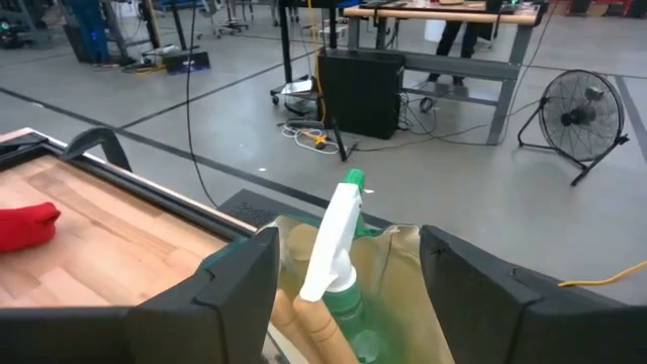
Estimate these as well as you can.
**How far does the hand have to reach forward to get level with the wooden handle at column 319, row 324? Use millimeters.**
42 mm.

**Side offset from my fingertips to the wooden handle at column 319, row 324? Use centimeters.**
Left: 1.1 cm.

